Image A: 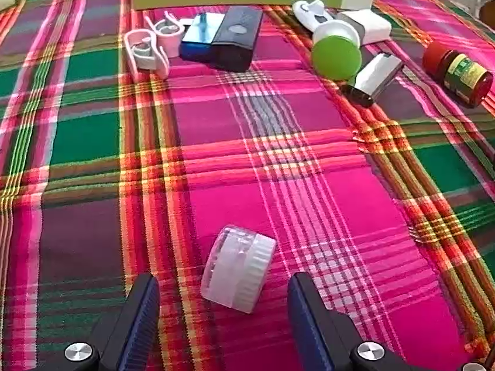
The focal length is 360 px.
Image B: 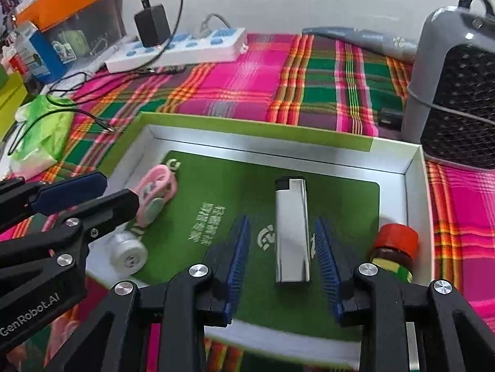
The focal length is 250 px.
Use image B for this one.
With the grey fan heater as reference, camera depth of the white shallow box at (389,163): farther.
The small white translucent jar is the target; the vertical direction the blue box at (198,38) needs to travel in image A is down.
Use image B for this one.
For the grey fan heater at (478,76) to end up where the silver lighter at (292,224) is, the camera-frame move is 5 inches to the left, 4 inches down and 1 inch forward.
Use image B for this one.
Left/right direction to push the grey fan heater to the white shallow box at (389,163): left.
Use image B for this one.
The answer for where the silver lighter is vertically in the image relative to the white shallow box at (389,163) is down.
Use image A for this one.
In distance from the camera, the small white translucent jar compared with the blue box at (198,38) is closer.
